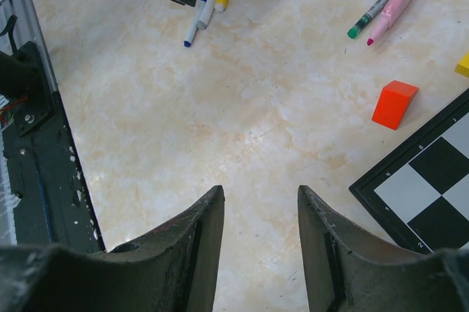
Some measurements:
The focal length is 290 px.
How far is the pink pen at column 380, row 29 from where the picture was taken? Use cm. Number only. 29.6
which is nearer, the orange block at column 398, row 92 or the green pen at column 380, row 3 orange block
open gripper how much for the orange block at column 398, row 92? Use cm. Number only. 2.7
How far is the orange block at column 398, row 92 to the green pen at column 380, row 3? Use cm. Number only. 11.9
